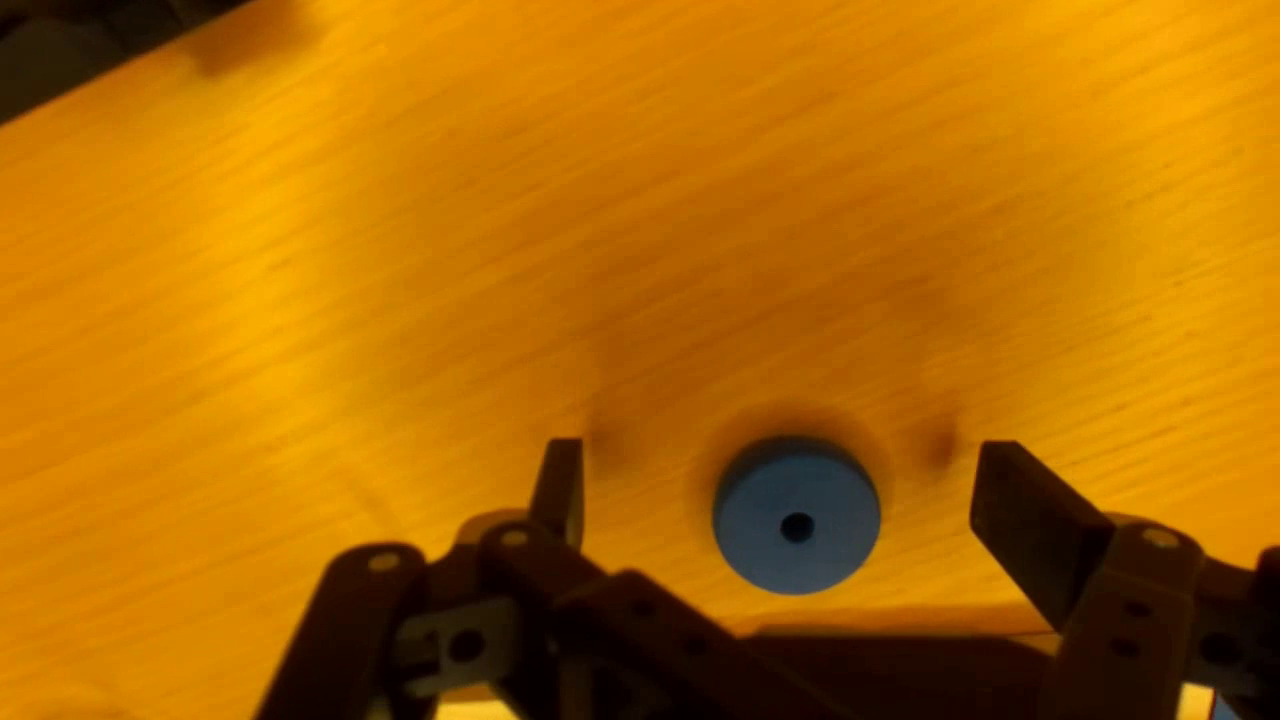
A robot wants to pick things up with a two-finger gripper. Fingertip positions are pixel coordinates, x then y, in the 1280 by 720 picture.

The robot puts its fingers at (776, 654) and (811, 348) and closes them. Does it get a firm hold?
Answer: Yes

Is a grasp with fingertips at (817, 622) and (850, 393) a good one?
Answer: Yes

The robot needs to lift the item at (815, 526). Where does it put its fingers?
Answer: [[672, 547], [919, 475]]

